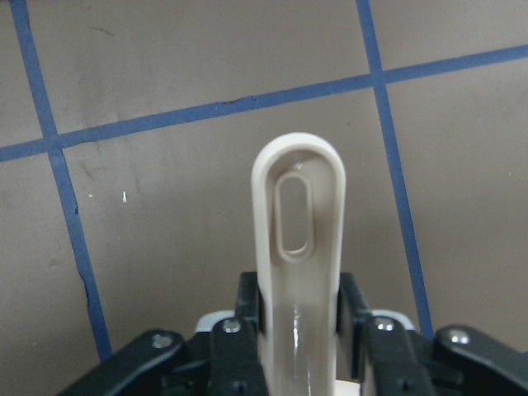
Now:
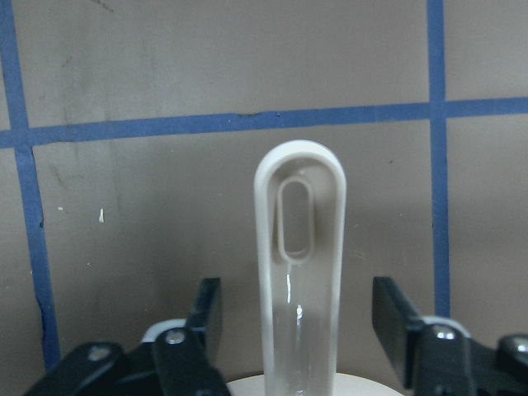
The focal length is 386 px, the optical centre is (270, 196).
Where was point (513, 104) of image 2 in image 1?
[435, 66]
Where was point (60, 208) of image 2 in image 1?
[90, 195]
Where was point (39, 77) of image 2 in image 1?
[61, 93]
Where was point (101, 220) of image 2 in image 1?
[124, 201]
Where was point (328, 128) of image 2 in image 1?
[295, 104]
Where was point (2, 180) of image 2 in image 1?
[41, 179]
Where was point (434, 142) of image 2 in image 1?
[379, 104]
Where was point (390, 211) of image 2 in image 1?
[354, 163]
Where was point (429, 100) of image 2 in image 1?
[370, 71]
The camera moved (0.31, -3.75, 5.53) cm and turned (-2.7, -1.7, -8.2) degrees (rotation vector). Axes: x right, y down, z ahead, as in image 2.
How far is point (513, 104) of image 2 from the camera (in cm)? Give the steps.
Same point in image 1: (435, 66)
Lens distortion: small
Without the rotation = (435, 66) rotated by (2.7, 1.7, 8.2) degrees = (470, 70)
Shift in x = 470 - 513 = -43 px
Pixels from centre = 470 - 270 = 200 px
Depth = (focal length · move right - pixels from centre · move ahead) / shift = (386 · 0.31 - 200 · 5.53) / (-43) = (119.66 - 1106) / (-43) = -986.34 / (-43) = 22.9 cm
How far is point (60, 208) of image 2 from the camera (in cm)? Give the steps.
Same point in image 1: (90, 195)
Lens distortion: small
Without the rotation = (90, 195) rotated by (2.7, 1.7, 8.2) degrees = (106, 152)
Shift in y = 152 - 208 = -56 px
Pixels from centre = 152 - 196 = -44 px
Depth = (focal length · move down - pixels from centre · move ahead) / shift = (386 · (-3.75) - (-44) · 5.53) / (-56) = (-1447.5 - (-243.32)) / (-56) = -1204.18 / (-56) = 21.5 cm
